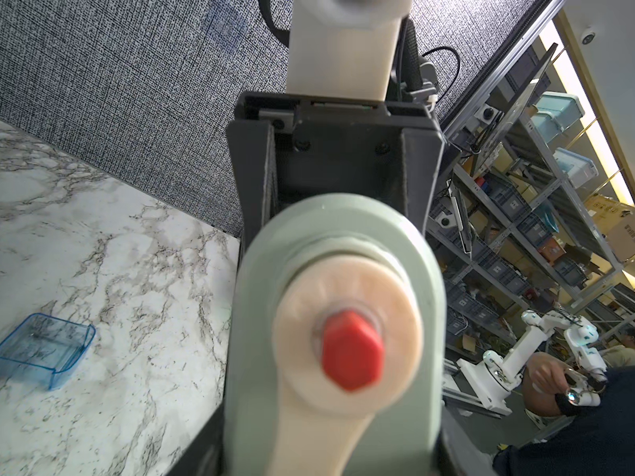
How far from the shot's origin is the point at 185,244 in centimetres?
50.9

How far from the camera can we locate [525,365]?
0.71 m

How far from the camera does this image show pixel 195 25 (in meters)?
0.49

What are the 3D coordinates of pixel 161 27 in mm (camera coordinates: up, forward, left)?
(349, 483, 275)

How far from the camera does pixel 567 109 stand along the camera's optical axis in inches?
65.59

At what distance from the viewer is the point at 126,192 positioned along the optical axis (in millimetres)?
506

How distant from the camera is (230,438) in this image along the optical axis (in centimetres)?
6.2

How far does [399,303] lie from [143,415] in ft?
1.12

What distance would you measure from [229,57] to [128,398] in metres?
0.54

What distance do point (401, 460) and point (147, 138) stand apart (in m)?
0.67

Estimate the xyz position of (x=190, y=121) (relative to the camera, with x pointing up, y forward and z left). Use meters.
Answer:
(0.226, 0.562, 0.263)

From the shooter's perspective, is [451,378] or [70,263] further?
[451,378]

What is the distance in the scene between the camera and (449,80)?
606 millimetres

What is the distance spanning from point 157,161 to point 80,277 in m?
0.32

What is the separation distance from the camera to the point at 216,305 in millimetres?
447

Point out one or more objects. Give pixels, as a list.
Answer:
- empty clear blue tray [43, 350]

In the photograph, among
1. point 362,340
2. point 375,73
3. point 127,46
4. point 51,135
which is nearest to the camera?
point 362,340

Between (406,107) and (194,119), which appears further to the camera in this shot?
(194,119)
